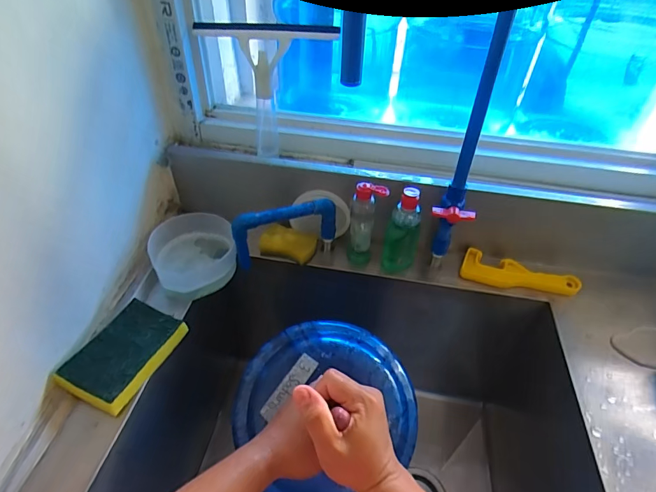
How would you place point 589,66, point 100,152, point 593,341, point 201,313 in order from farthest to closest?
point 201,313, point 589,66, point 593,341, point 100,152

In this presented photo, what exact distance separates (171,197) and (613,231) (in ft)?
2.830

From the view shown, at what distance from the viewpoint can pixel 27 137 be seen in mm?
440

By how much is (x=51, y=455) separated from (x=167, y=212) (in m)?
0.451

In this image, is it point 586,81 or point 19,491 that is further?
point 586,81

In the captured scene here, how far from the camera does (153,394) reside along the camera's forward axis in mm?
581

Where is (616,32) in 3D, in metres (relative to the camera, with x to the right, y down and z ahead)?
(0.515, -0.381, 0.712)

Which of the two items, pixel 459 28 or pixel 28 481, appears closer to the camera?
pixel 28 481

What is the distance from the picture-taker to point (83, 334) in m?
0.566

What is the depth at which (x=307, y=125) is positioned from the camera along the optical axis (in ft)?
2.455

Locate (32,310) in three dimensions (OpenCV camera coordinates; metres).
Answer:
(-0.355, 0.077, 0.477)

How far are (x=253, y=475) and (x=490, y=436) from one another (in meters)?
0.685

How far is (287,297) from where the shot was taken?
3.693 feet

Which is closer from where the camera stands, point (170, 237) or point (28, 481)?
point (28, 481)

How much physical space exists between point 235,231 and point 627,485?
0.625m

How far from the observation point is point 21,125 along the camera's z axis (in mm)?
430

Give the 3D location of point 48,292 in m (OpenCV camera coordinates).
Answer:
(-0.351, 0.059, 0.500)

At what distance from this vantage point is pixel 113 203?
2.013 feet

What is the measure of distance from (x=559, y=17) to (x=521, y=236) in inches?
16.09

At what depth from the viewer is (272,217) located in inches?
26.03

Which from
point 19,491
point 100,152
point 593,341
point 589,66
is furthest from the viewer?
point 589,66

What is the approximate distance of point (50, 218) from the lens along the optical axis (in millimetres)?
489

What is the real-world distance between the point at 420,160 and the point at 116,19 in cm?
55.1
